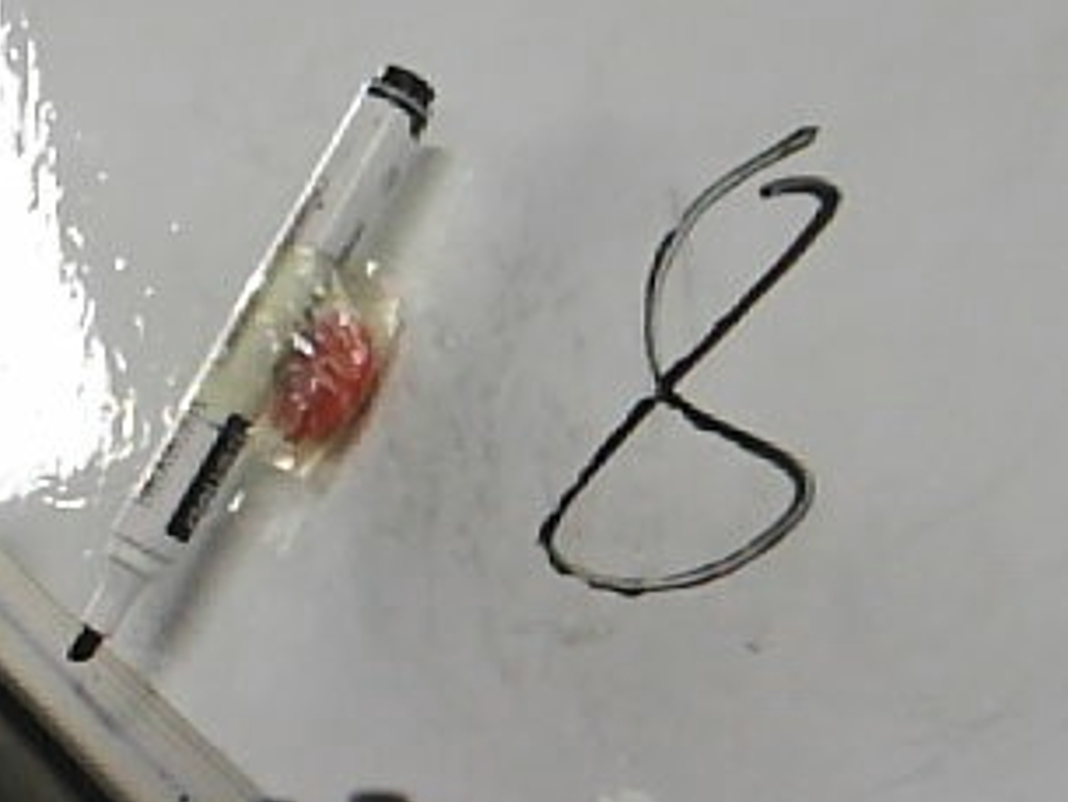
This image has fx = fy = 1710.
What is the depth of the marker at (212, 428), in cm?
37.9
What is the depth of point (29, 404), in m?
0.458
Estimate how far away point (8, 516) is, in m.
0.442
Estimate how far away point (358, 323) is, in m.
0.361
